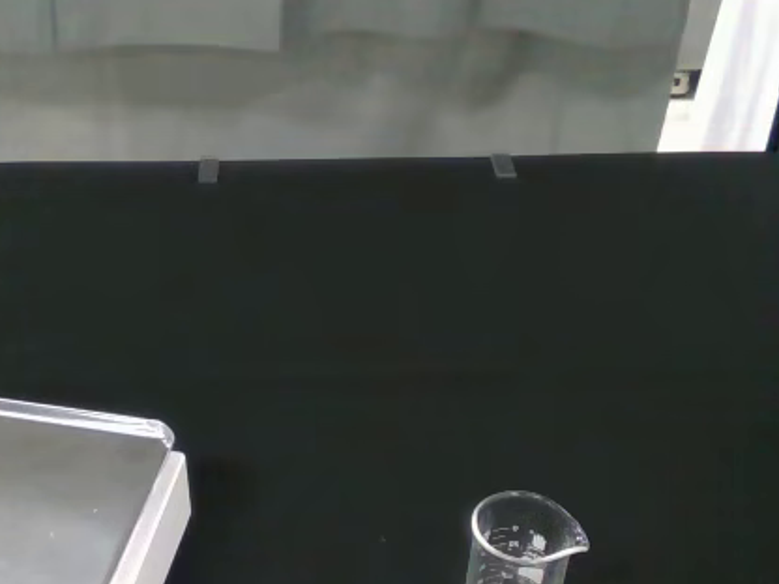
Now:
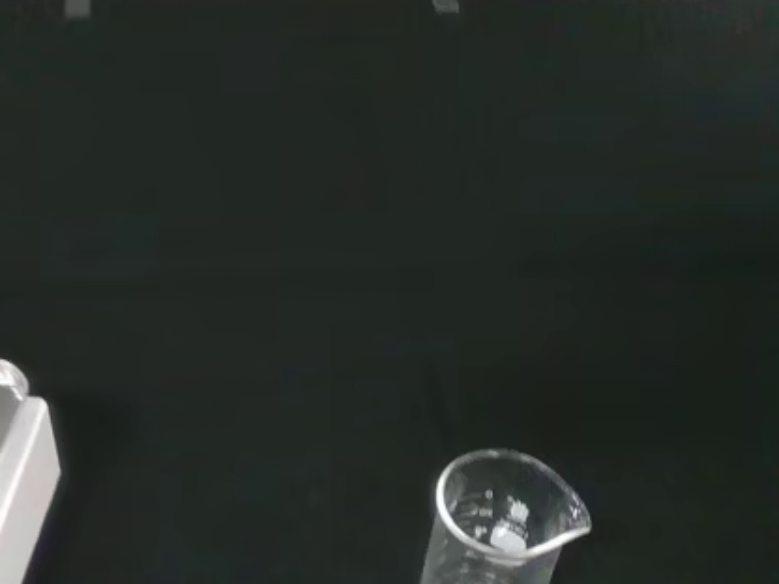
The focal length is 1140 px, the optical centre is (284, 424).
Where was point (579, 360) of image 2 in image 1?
[600, 444]
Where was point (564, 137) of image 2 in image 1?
[598, 276]
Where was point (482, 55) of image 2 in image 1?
[533, 212]
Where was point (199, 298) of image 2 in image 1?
[298, 391]
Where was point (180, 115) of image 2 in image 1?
[287, 256]
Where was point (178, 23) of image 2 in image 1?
[287, 187]
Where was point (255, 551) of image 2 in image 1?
[337, 573]
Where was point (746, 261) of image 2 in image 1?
[744, 373]
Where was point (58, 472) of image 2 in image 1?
[190, 512]
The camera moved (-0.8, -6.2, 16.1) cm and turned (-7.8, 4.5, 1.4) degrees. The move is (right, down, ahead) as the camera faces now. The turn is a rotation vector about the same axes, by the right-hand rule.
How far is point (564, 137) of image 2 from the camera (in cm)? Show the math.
Same point in image 1: (598, 276)
Lens distortion: small
With the camera's turn undone = (598, 276) rotated by (7.8, -4.5, -1.4) degrees = (505, 112)
Parallax in x = 505 − 564 = -59 px
Pixels from centre = 505 − 284 = 221 px
Depth = (focal length × move right − pixels from centre × move ahead) ÷ parallax = (1140 × (-0.8) − 221 × 16.1) ÷ (-59) = (-912 − 3558.1) ÷ (-59) = -4470.1 ÷ (-59) = 75.8 cm
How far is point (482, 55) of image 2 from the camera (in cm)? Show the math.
Same point in image 1: (533, 212)
Lens distortion: small
With the camera's turn undone = (533, 212) rotated by (7.8, -4.5, -1.4) degrees = (440, 45)
Parallax in x = 440 − 482 = -42 px
Pixels from centre = 440 − 284 = 156 px
Depth = (focal length × move right − pixels from centre × move ahead) ÷ parallax = (1140 × (-0.8) − 156 × 16.1) ÷ (-42) = (-912 − 2511.6) ÷ (-42) = -3423.6 ÷ (-42) = 81.5 cm
